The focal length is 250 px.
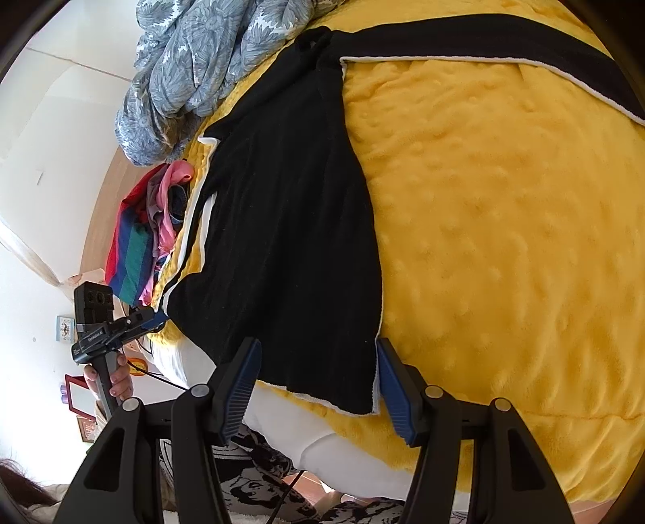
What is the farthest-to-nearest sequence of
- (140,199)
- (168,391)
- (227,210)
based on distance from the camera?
(168,391), (140,199), (227,210)

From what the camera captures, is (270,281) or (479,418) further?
(270,281)

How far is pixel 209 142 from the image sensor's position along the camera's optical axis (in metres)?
0.38

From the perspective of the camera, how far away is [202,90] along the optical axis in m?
0.44

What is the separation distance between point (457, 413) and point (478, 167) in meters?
0.11

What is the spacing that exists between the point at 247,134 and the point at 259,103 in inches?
2.25

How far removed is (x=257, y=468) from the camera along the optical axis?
0.28m

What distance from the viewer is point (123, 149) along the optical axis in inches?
18.10

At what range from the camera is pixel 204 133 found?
377 mm

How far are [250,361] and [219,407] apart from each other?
1.27 inches

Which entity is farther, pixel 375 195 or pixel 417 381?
pixel 375 195

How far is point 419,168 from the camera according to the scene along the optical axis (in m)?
0.12

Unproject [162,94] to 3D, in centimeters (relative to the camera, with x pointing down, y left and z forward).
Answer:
(-43.2, 35.9, 37.5)

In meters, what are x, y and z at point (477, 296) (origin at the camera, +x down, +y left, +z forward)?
(0.007, -0.066, 0.086)

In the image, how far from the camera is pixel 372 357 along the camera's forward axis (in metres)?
0.11

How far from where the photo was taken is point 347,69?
17.9 cm

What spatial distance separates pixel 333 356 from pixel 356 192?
0.10 metres
